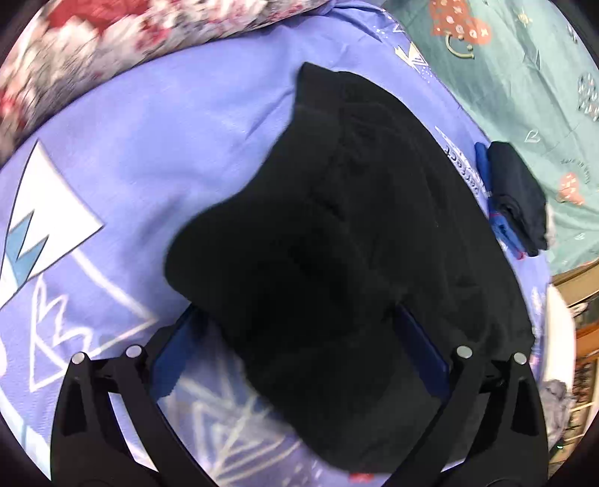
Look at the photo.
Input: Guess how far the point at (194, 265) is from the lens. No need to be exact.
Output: 107 mm.
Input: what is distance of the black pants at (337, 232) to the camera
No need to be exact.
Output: 140 mm.
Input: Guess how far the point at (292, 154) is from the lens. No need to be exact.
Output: 154 mm.
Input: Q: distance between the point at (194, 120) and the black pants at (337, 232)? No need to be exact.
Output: 127 mm.
